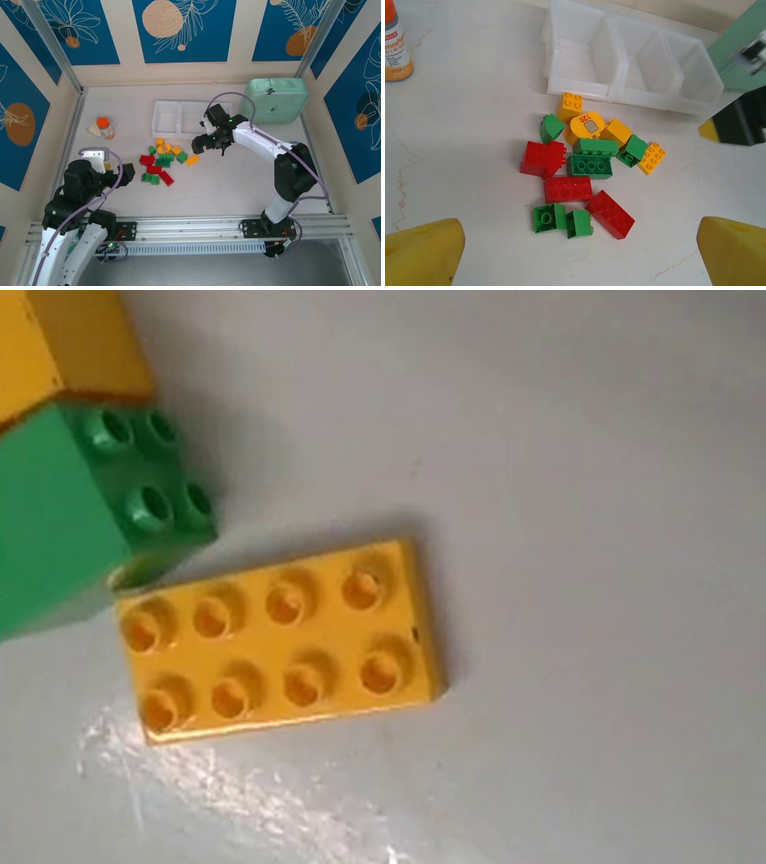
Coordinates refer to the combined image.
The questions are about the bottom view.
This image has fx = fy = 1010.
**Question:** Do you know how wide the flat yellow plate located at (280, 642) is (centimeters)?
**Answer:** 3.1cm

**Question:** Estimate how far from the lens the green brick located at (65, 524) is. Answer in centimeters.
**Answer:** 18.2cm

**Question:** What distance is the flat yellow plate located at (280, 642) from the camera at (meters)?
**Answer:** 0.197m

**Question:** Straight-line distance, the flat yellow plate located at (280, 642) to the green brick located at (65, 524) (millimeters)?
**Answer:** 45mm

